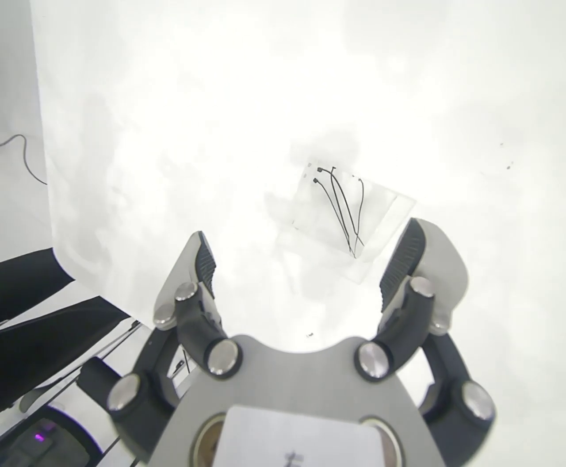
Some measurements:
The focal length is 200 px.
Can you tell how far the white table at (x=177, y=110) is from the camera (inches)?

About 8.6 inches.

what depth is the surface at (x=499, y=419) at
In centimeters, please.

About 23.9 centimeters.

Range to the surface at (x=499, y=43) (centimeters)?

About 14.0 centimeters.

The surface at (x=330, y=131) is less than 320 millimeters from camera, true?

Yes.

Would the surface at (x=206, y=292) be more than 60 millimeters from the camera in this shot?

Yes.

